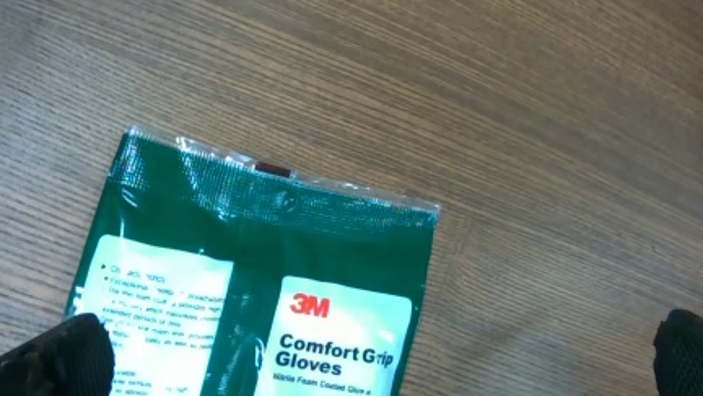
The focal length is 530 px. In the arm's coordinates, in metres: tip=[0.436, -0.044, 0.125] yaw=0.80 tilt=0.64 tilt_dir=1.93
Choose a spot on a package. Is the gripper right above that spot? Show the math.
Package: pixel (249, 279)
Going straight down, the gripper lands at: (289, 272)
Error right in the image ≈ -0.016 m
Error up in the image ≈ -0.002 m
Image right, in the arm's axes = (cos(yaw), sin(yaw)) = (cos(0.80), sin(0.80)) = (0.697, 0.717)
Image up, in the arm's axes = (-sin(yaw), cos(yaw)) = (-0.717, 0.697)
Move = error right × image right + error up × image up = -0.016 × (0.697, 0.717) + (-0.002) × (-0.717, 0.697) = (-0.010, -0.013) m
Target = tip + move = (0.436, -0.044) + (-0.010, -0.013) = (0.426, -0.057) m
Length of the move = √((-0.010)² + (-0.013)²) = 0.016 m
Lined up (within 0.02 m)? 0.016 < 0.02, so yes
